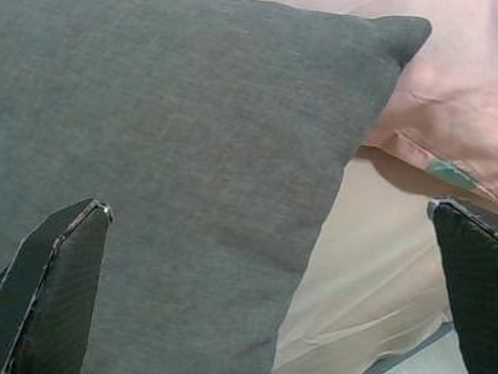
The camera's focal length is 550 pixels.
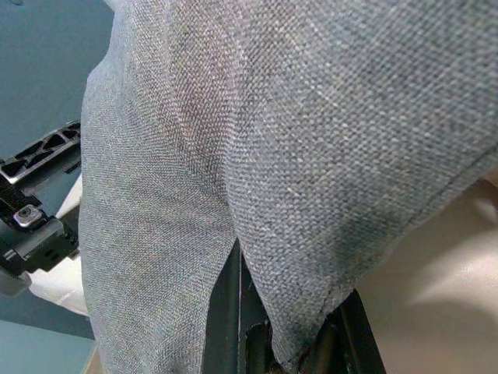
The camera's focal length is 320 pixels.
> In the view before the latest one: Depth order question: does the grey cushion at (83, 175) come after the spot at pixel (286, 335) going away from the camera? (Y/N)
N
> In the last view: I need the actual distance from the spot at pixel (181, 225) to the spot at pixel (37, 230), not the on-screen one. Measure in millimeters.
101 millimetres
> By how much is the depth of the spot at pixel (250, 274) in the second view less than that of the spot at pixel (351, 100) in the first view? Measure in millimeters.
182 millimetres
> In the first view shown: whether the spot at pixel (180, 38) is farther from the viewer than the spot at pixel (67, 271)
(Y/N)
Y
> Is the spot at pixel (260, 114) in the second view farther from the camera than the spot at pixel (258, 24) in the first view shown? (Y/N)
N
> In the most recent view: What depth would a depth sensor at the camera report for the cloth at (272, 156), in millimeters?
59 millimetres
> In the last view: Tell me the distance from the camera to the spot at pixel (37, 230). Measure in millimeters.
162 millimetres
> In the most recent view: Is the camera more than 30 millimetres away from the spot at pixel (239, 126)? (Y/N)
Y
